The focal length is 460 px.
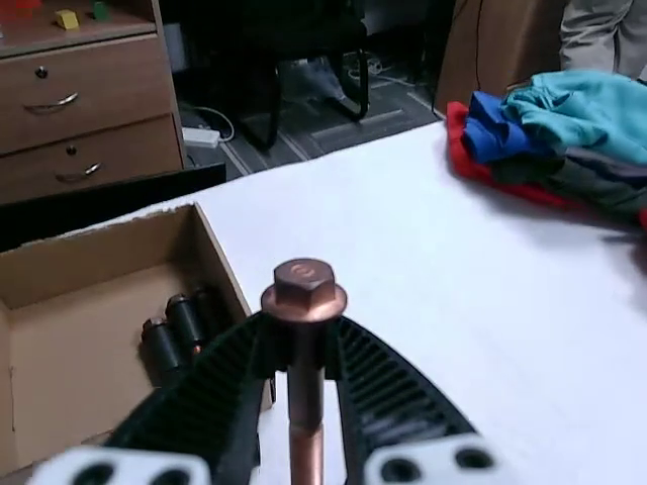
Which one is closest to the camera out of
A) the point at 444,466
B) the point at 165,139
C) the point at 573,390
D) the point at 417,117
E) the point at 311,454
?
the point at 444,466

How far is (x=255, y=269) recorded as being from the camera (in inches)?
17.61

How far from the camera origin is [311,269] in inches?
4.96

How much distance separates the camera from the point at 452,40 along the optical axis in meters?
1.940

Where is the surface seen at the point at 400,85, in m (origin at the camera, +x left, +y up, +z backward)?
(-0.400, 0.822, -2.394)

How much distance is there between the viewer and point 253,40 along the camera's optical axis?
173.1 centimetres

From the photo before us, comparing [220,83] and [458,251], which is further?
[220,83]

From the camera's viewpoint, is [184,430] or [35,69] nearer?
[184,430]

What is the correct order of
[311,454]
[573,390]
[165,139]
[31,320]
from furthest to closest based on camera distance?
1. [165,139]
2. [31,320]
3. [573,390]
4. [311,454]

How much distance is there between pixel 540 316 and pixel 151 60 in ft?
3.962

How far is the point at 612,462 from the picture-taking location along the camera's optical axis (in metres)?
0.288

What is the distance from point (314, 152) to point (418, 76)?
3.144ft

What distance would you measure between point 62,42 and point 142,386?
1.107m

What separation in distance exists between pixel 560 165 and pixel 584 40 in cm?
156.3

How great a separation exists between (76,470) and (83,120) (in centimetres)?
136.4

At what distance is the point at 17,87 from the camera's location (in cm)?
110.7

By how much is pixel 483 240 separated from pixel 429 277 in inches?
2.69

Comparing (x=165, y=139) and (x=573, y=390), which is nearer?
(x=573, y=390)

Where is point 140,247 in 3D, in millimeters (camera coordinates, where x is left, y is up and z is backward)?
(170, -4, -422)

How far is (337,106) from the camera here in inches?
86.21

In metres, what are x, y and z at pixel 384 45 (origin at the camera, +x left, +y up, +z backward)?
(-0.351, 1.144, -2.666)

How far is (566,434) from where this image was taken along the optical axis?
303 mm

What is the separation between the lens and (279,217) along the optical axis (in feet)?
1.648
